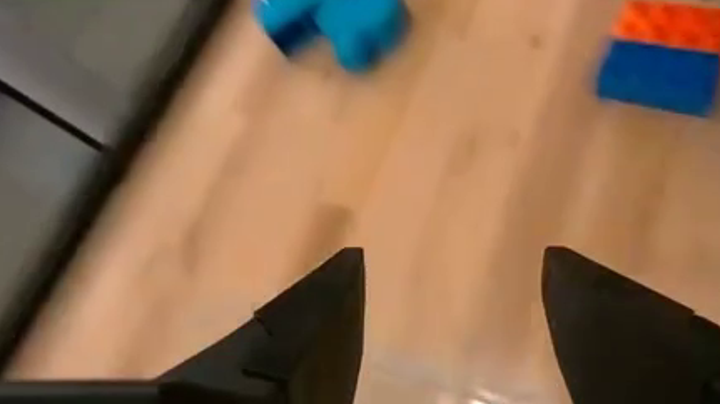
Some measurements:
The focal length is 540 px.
Would a gripper starting at the left edge of the image have more or less risk of hitting the blue block at pixel (662, 77) than one at the right edge? less
Swinging the camera to the right, is the joined blue-and-orange block at pixel (674, 39) lost from view earlier or later than the middle of the current shot? later
